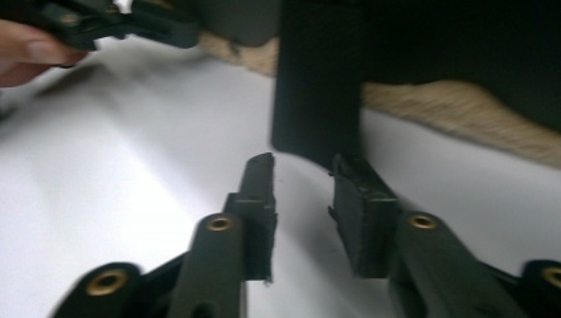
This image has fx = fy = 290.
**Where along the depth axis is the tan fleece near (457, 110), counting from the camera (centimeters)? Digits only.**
13.0

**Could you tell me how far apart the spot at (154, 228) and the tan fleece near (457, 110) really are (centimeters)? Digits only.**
15.4

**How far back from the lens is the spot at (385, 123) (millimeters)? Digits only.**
142

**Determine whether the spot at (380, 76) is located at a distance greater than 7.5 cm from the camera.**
yes

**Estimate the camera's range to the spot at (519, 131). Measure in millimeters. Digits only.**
121

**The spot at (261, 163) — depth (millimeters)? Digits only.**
94

